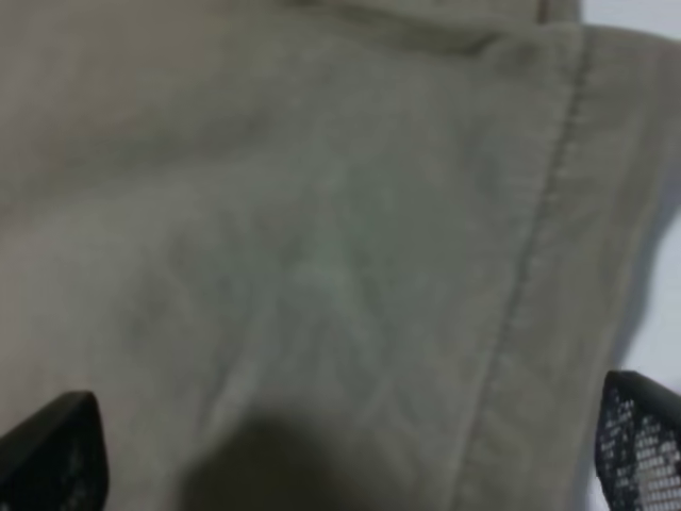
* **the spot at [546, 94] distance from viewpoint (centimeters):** 14.5
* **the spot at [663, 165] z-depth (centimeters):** 13.8
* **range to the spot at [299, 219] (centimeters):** 15.9
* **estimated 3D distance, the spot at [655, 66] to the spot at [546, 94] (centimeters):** 2.3
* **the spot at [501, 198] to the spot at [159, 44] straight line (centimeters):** 9.6
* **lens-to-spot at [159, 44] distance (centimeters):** 17.0
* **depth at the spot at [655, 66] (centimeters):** 13.9
